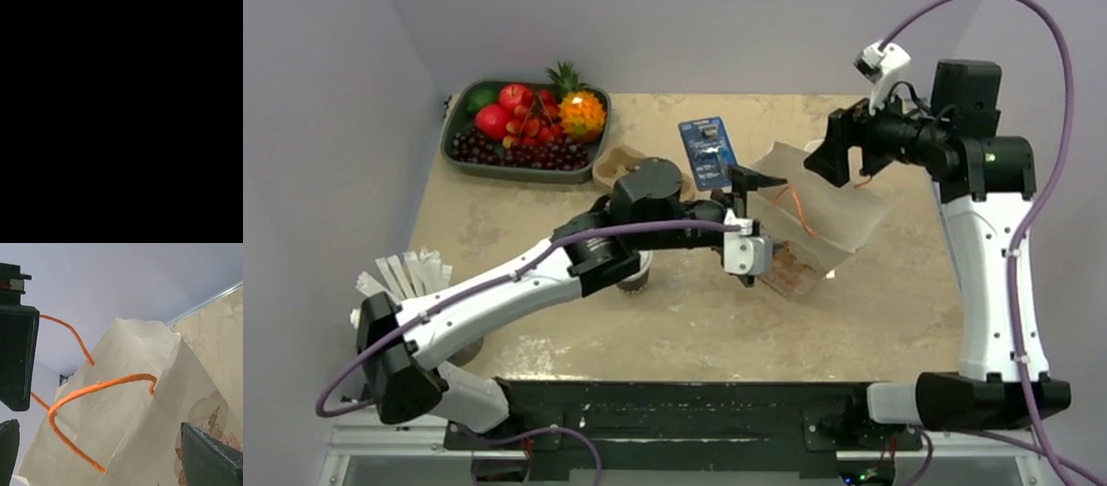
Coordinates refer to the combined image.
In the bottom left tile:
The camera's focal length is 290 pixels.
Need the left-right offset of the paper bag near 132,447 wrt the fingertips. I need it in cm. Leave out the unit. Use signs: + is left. -2.3
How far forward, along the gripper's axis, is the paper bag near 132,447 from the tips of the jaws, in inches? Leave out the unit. 1.5
